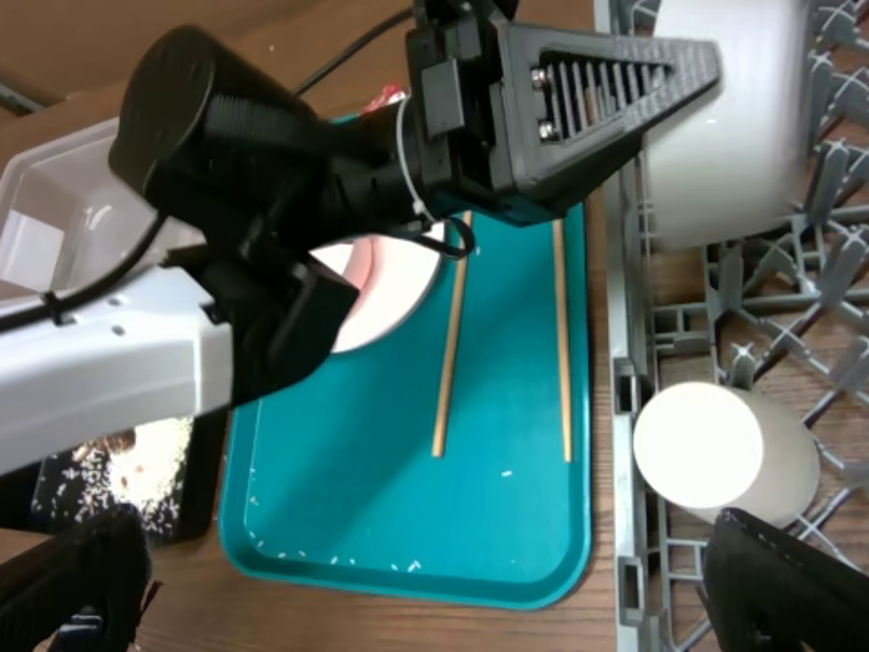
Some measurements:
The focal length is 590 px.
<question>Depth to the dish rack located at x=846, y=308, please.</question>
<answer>approximately 0.333 m</answer>
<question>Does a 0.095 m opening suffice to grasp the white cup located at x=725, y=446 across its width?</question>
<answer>yes</answer>
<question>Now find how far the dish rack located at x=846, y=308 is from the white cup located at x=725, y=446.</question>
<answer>approximately 0.147 m</answer>
